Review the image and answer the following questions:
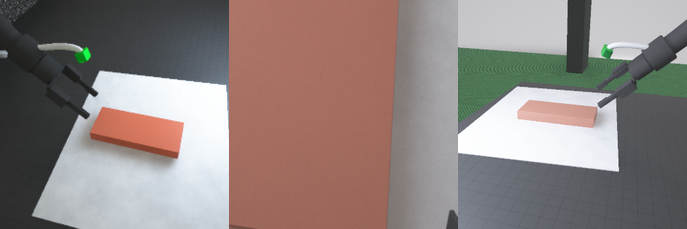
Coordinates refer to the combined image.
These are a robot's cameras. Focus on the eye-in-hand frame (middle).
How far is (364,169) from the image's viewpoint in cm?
19.2

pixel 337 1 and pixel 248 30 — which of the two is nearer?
pixel 248 30

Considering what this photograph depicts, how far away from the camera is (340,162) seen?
190mm

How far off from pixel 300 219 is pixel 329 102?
0.196 ft

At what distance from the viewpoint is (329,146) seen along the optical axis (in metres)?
0.191

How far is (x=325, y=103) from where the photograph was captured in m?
0.199

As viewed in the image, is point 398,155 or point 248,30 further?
point 398,155

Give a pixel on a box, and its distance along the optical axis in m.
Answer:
(290, 118), 0.190 m

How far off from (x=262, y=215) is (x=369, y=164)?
57 millimetres

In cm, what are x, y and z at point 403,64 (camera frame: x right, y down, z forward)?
(3.9, -3.3, 25.7)

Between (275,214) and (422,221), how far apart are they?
92mm

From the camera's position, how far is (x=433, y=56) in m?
0.267

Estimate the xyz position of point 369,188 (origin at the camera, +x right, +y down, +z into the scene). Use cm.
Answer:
(1.3, 3.6, 19.0)

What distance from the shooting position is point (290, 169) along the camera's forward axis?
0.181 m

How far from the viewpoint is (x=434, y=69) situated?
263 mm

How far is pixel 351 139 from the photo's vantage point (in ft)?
0.643

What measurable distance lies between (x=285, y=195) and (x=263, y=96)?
4.9 cm
